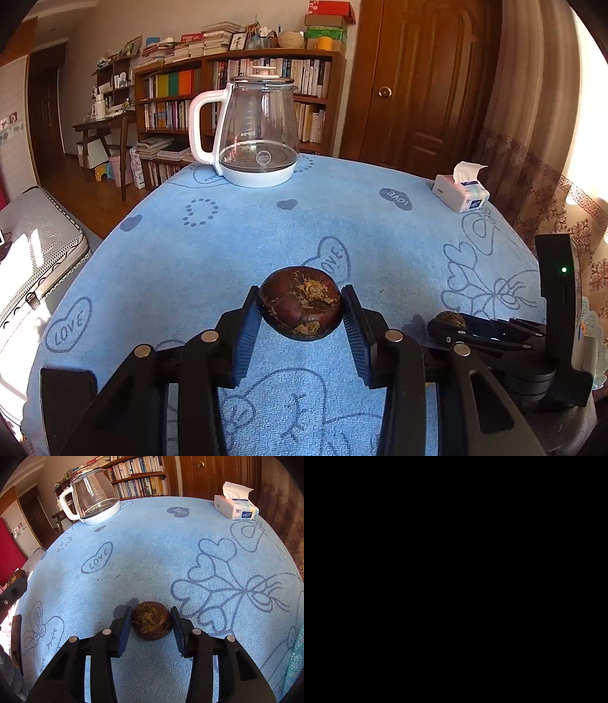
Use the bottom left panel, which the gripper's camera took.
For this image, determine the depth of the surface at (x=140, y=565). Answer in centimeters.
=> 17.6 cm
For this image, determine the depth of the tissue pack at pixel (x=236, y=508). Answer in centimeters.
=> 19.1 cm
For this image, determine the depth of the surface at (x=187, y=598). Answer in centimeters.
=> 13.3 cm
For this image, determine the depth of the surface at (x=210, y=648). Answer in centimeters.
=> 5.7 cm
For this image, determine the depth of the surface at (x=91, y=669). Answer in centimeters.
=> 4.2 cm
For this image, determine the depth of the surface at (x=149, y=486). Answer in centimeters.
=> 89.6 cm
Seen from the camera, which is farther off, the surface at (x=193, y=636) or the surface at (x=144, y=595)?
=> the surface at (x=144, y=595)
how far is the tissue pack at pixel (x=236, y=508) from the surface at (x=210, y=648) in real life
Answer in centimeters.
=> 31.7 cm
